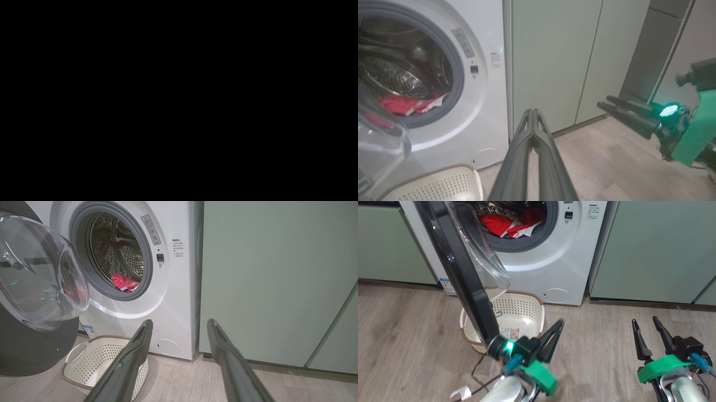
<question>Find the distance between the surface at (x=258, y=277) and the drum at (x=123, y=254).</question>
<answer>760 mm</answer>
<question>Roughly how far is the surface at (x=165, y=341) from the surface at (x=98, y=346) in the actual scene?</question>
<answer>339 mm</answer>
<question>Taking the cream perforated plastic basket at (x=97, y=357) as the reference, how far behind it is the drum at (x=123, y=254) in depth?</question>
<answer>150 mm</answer>
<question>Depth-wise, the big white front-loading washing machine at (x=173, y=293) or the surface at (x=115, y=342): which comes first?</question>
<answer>The big white front-loading washing machine at (x=173, y=293)</answer>
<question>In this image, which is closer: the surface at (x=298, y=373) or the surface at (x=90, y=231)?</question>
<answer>The surface at (x=90, y=231)</answer>
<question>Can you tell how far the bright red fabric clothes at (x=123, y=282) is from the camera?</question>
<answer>640 mm</answer>
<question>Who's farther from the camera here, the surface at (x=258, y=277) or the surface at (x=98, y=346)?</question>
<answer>The surface at (x=98, y=346)</answer>
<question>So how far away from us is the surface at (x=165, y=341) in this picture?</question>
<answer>638 mm</answer>
